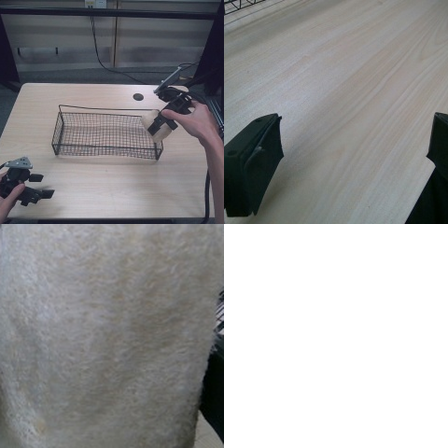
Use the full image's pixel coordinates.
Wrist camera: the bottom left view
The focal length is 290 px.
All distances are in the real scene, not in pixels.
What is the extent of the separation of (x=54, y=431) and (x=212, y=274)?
0.05 meters

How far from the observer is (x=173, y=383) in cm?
7.2

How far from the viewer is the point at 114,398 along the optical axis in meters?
0.07

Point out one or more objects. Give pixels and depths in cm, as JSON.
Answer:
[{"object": "loofah sponge", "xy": [103, 335], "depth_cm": 6.3}]

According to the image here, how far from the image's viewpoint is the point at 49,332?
0.206 feet

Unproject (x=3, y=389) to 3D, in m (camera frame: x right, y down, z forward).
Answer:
(-0.028, 0.014, 0.073)

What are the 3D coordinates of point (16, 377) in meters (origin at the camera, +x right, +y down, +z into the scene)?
(-0.023, 0.010, 0.070)

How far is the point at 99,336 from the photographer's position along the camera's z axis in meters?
0.06

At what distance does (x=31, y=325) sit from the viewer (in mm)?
64

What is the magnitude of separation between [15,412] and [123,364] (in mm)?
30

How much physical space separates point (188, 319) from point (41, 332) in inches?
1.30

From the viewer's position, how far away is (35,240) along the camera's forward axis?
58mm

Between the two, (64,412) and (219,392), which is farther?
(219,392)

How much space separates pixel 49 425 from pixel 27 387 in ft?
0.03

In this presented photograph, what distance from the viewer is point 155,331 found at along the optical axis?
66 millimetres

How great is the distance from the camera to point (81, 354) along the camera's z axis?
63mm
